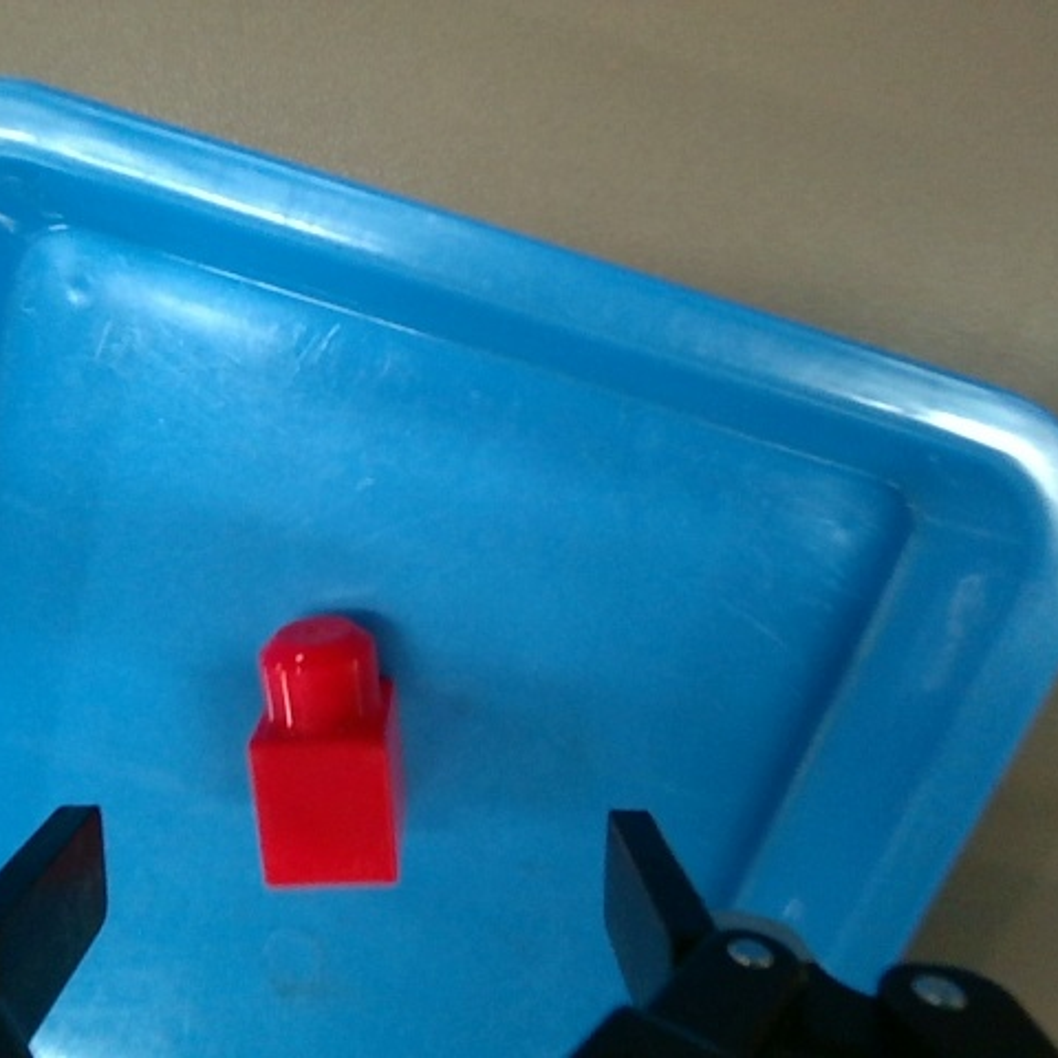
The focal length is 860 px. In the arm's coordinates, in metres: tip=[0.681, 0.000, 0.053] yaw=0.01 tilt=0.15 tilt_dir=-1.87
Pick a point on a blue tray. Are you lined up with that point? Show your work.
Blue tray: at (732, 571)
Going straight down, the gripper lands at: (364, 803)
Gap right in the picture ≈ 0.085 m
Gap up in the picture ≈ 0.044 m
Picture right, in the arm's axes = (cos(yaw), sin(yaw)) = (cos(0.01), sin(0.01)) = (1.000, 0.010)
Picture up, in the arm's axes = (-sin(yaw), cos(yaw)) = (-0.010, 1.000)
Move = gap right * picture right + gap up * picture up = 0.085 * (1.000, 0.010) + 0.044 * (-0.010, 1.000) = (0.085, 0.045) m
Target = tip + move = (0.681, 0.000) + (0.085, 0.045) = (0.766, 0.045) m
Length of the move = sqrt(0.085^2 + 0.045^2) = 0.096 m
Lined up (within 0.02 m)? 0.096 >= 0.02, so no
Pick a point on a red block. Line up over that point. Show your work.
Red block: at (325, 748)
Going straight down, the gripper lands at: (364, 803)
Gap right in the picture ≈ -0.008 m
Gap up in the picture ≈ 0.014 m
Picture right, in the arm's axes = (cos(yaw), sin(yaw)) = (cos(0.01), sin(0.01)) = (1.000, 0.010)
Picture up, in the arm's axes = (-sin(yaw), cos(yaw)) = (-0.010, 1.000)
Move = gap right * picture right + gap up * picture up = -0.008 * (1.000, 0.010) + 0.014 * (-0.010, 1.000) = (-0.008, 0.014) m
Target = tip + move = (0.681, 0.000) + (-0.008, 0.014) = (0.673, 0.014) m
Length of the move = sqrt((-0.008)^2 + 0.014^2) = 0.016 m
Lined up to begin with (within 0.02 m)? 0.016 < 0.02, so yes
